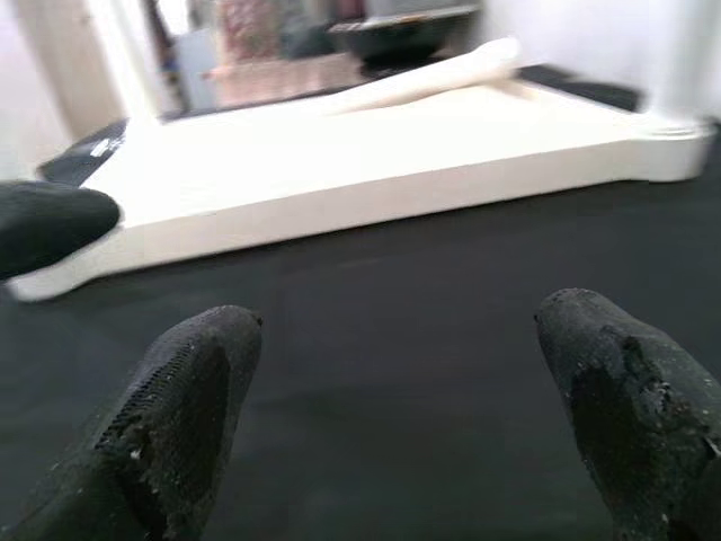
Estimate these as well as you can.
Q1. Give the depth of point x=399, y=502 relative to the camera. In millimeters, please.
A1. The depth is 179 mm.

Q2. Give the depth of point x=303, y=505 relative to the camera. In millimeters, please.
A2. The depth is 182 mm.

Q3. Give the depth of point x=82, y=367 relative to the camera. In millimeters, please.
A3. The depth is 263 mm.

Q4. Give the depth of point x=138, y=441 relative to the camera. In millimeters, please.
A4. The depth is 61 mm.

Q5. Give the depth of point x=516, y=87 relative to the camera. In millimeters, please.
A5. The depth is 569 mm.

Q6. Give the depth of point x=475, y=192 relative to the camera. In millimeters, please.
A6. The depth is 372 mm.

